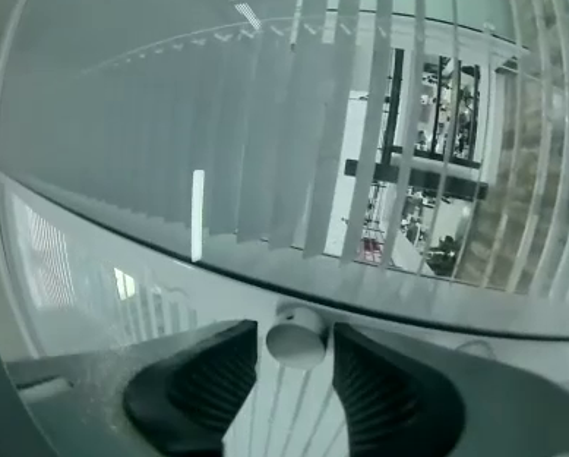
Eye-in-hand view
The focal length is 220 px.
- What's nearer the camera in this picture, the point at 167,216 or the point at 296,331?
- The point at 296,331
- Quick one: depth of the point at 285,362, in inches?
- 4.5 inches
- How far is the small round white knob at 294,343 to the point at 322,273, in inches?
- 1.7 inches
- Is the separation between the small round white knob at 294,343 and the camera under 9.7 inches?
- Yes
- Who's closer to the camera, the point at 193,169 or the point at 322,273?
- The point at 322,273
